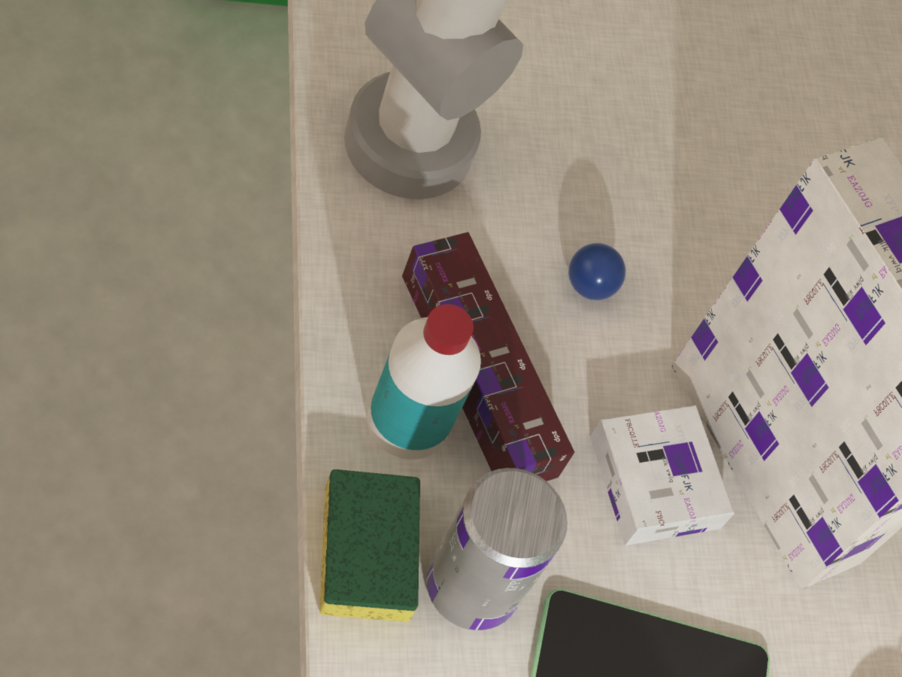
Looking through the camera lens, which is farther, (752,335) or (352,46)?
(352,46)

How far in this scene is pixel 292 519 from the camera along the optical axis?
1969 mm

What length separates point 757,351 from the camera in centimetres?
115.4

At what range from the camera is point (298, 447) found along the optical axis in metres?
1.187

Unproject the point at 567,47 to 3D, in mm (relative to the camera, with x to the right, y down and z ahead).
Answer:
(95, -239, 1394)

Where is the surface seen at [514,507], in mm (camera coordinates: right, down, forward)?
(39, 104, 1042)

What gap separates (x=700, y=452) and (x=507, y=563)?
230mm

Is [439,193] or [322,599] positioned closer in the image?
[322,599]

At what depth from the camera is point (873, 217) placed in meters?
1.020

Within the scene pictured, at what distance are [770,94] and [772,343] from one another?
13.94 inches

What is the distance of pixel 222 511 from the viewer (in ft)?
6.416

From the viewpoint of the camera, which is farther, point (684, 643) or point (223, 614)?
point (223, 614)

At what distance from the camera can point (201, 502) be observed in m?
1.956

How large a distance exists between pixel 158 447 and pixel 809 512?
3.307ft

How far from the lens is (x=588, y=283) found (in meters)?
1.248

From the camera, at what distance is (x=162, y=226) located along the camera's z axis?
212.3cm

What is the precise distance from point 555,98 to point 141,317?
845 millimetres
